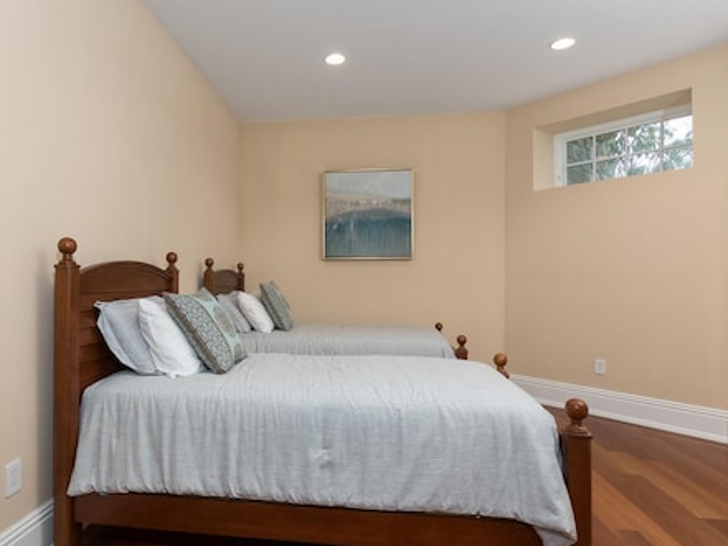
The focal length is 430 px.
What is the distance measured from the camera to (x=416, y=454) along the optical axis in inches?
60.1

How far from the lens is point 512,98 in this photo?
410 centimetres

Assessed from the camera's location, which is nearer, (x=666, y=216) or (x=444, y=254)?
(x=666, y=216)

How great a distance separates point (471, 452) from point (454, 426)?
10 cm

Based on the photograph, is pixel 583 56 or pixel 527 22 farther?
pixel 583 56

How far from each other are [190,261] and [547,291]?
122 inches

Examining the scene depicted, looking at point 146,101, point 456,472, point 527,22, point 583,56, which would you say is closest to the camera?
point 456,472

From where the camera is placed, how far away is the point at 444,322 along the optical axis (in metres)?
4.41

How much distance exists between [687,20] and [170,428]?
3.73 metres

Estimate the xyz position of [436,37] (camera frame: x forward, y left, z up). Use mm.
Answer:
(2953, -445, 1542)

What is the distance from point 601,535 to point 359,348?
1.56 m

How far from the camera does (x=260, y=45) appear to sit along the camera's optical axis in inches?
113

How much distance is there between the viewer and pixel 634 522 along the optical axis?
217 cm

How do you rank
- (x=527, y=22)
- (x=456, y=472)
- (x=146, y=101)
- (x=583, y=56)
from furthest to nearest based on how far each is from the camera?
(x=583, y=56) → (x=527, y=22) → (x=146, y=101) → (x=456, y=472)

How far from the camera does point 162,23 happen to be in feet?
8.24

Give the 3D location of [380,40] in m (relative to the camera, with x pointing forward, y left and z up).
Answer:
(2.93, -0.08, 1.54)

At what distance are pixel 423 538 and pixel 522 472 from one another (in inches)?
16.1

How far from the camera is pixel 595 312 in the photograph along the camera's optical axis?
12.8 feet

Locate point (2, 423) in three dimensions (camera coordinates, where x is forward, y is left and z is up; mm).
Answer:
(1331, 1257, -524)

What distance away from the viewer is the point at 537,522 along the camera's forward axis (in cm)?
150

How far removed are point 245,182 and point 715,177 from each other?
3761 millimetres

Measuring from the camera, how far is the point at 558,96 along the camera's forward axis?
405 centimetres

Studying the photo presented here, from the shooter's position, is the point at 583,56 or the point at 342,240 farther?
the point at 342,240
